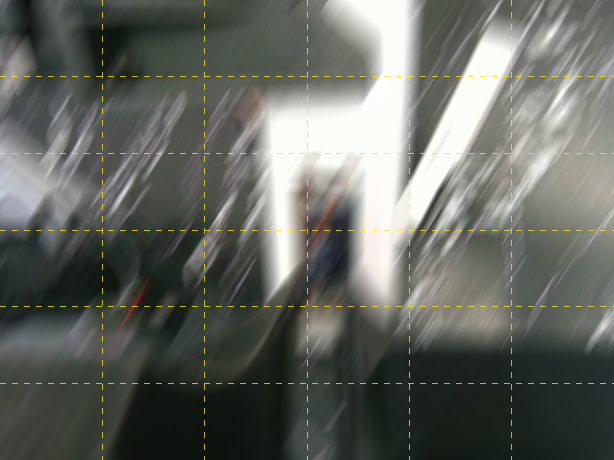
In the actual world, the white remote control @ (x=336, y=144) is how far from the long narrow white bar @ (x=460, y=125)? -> ~18.8 cm
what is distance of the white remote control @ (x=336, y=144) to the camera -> Maybe 13.0 cm.
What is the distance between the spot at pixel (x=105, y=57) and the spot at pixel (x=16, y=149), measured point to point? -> Just about 55.5 cm.
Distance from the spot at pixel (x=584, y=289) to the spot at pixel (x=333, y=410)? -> About 23.2 cm, straight-line.
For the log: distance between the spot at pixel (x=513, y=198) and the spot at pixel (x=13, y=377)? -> That's roughly 31.6 cm.
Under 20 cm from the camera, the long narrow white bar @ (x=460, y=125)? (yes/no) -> No
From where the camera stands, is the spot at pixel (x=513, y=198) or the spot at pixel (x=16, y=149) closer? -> Closer: the spot at pixel (x=513, y=198)
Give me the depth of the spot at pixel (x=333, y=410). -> Approximately 37.4 cm.
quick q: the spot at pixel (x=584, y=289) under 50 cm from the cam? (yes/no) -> Yes
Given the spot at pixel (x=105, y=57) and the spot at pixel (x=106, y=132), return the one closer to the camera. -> The spot at pixel (x=105, y=57) is closest.
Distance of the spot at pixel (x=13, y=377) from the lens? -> The depth is 3.4 cm.
